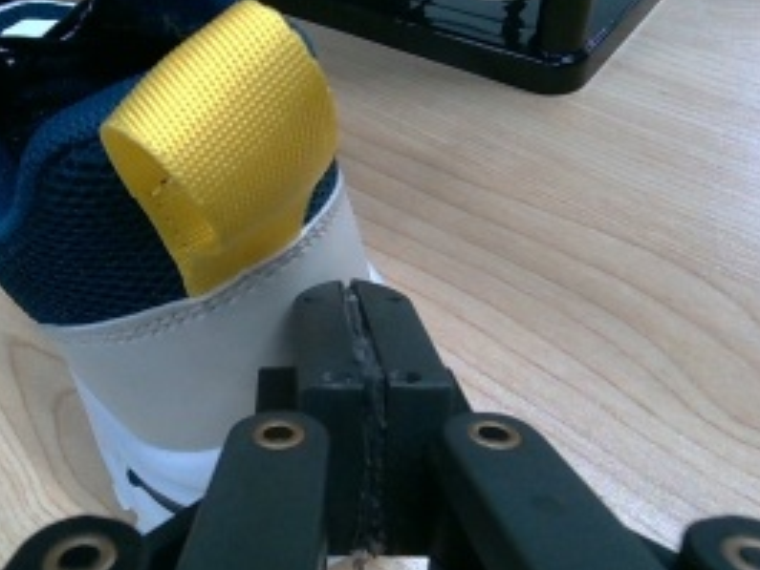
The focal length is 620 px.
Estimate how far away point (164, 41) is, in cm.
10.6
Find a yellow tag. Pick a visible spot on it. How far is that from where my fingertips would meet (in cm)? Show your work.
Where the fingertips would meet: pixel (342, 344), depth ~ 11.2 cm
Yellow tag: pixel (222, 130), depth ~ 7.9 cm
Ahead = object depth - fingertip depth = 7.9 - 11.2 = -3.3 cm
Right of the fingertips ~ -1.8 cm
Down from the fingertips ~ -3.0 cm
Straight-line distance = sqrt(ahead**2 + right**2 + down**2) = sqrt((-3.3)**2 + (-1.8)**2 + (-3.0)**2) = 4.8 cm
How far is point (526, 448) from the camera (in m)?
0.07
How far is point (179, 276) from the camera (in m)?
0.10
